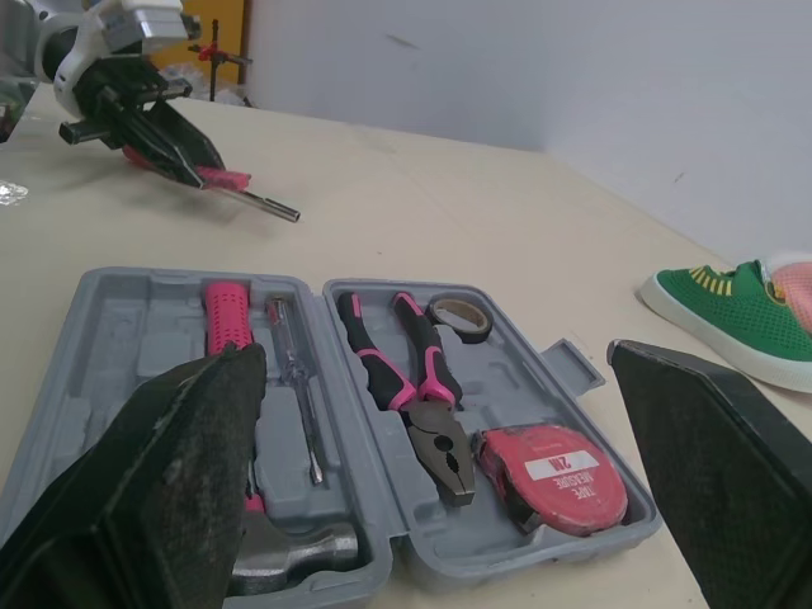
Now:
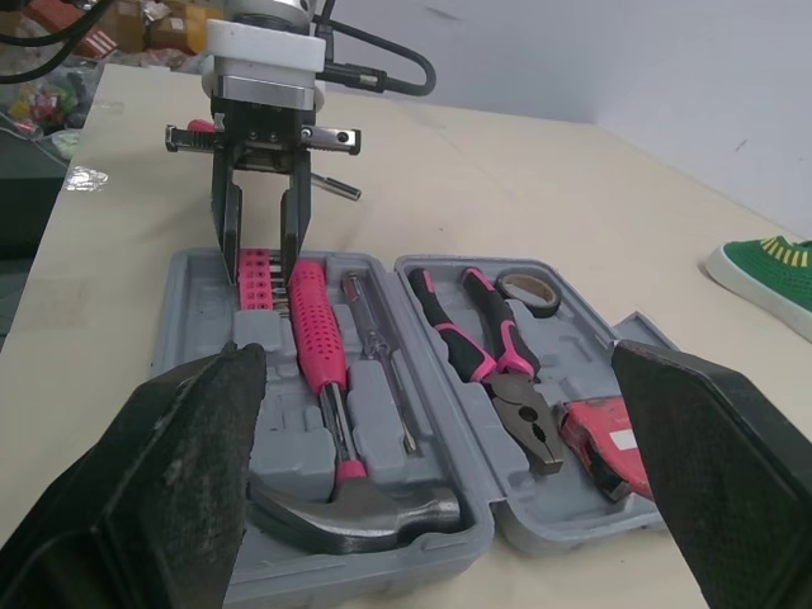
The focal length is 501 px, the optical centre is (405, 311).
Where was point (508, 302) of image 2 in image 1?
[436, 327]
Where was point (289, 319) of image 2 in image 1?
[204, 343]
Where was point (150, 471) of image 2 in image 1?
on the gripper
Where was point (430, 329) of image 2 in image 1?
[352, 355]
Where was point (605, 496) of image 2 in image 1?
[518, 528]
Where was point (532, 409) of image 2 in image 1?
[448, 438]
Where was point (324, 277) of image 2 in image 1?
[246, 299]
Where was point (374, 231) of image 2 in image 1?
[309, 253]
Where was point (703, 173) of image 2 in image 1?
[644, 203]
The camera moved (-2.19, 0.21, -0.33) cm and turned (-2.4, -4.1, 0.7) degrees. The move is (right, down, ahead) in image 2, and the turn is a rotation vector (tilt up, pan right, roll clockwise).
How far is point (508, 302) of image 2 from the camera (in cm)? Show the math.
In image 1: (436, 327)
Lens distortion: small
Corrected for the turn = (436, 327) rotated by (2.4, 4.1, -0.7) degrees = (472, 305)
Shift in x = 472 - 508 = -36 px
Pixels from centre = 472 - 405 = 67 px
Depth = (focal length * move right - pixels from centre * move ahead) / shift = (501 * (-2.19) - 67 * (-0.33)) / (-36) = (-1097.19 - (-22.11)) / (-36) = -1075.08 / (-36) = 29.9 cm
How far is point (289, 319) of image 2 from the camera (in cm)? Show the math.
In image 1: (204, 343)
Lens distortion: small
Corrected for the turn = (204, 343) rotated by (2.4, 4.1, -0.7) degrees = (245, 324)
Shift in x = 245 - 289 = -44 px
Pixels from centre = 245 - 405 = -160 px
Depth = (focal length * move right - pixels from centre * move ahead) / shift = (501 * (-2.19) - (-160) * (-0.33)) / (-44) = (-1097.19 - 52.8) / (-44) = -1149.99 / (-44) = 26.1 cm
